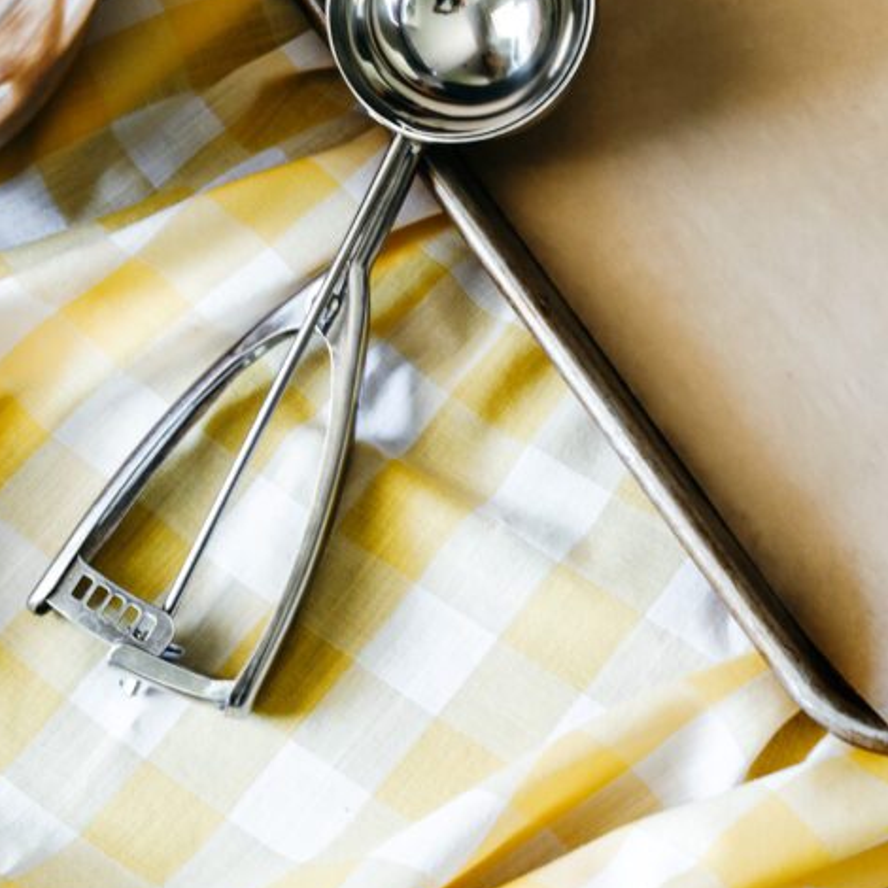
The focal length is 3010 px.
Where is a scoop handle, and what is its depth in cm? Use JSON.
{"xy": [322, 327], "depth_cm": 75.1}
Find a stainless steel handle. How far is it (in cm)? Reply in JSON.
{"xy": [114, 501], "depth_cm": 74.3}
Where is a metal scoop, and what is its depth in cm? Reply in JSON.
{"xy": [435, 80], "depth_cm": 77.0}
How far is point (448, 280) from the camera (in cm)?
77.9
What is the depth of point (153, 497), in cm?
76.2
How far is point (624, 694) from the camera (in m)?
0.75
